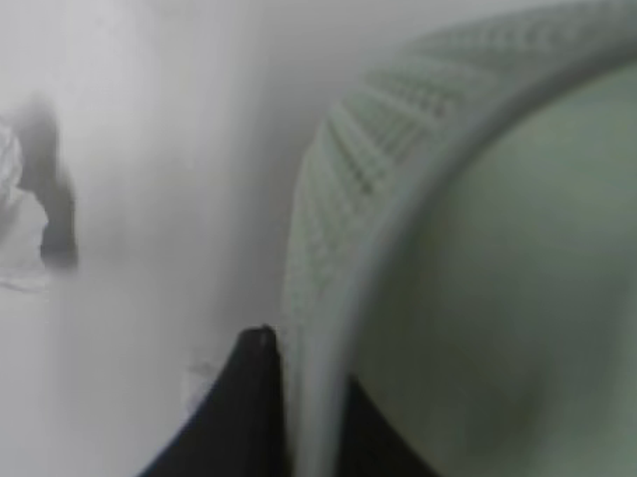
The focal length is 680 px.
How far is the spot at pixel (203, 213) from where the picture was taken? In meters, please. Approximately 0.181 meters.
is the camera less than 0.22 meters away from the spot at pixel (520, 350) Yes
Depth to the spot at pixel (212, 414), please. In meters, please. Looks like 0.090 meters.
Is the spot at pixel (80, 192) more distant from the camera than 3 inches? Yes
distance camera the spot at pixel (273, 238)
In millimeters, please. Around 185 millimeters.
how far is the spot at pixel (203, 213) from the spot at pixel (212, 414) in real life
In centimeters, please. They're about 9.7 centimeters apart.
